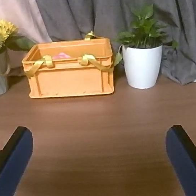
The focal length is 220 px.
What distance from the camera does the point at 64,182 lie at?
0.453 metres

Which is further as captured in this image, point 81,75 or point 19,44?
point 19,44

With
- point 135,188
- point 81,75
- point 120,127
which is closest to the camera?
point 135,188

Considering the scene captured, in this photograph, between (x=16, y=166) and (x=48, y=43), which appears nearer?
(x=16, y=166)

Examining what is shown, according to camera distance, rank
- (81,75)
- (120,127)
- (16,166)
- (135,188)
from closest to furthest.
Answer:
(16,166), (135,188), (120,127), (81,75)

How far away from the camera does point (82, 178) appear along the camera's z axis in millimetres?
461

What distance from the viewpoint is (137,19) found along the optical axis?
67.6 centimetres

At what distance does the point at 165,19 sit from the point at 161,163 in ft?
1.614

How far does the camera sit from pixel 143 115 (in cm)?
63.3

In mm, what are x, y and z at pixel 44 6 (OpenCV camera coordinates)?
(-206, -345, 778)

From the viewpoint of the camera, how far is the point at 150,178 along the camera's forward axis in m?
0.445

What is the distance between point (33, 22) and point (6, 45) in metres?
0.147

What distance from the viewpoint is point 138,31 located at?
67.1cm

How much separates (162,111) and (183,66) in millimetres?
216

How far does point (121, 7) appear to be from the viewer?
2.434ft

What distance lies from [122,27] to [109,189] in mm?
573

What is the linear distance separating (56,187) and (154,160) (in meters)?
0.226

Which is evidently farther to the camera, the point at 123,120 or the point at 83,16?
the point at 83,16

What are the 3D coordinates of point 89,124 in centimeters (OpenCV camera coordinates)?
(-2.3, 7.4, 61.6)

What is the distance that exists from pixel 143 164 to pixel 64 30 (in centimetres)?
57.3

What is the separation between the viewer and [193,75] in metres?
0.726

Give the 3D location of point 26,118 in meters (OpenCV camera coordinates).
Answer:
(-0.218, 0.066, 0.656)

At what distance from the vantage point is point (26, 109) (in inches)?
27.37
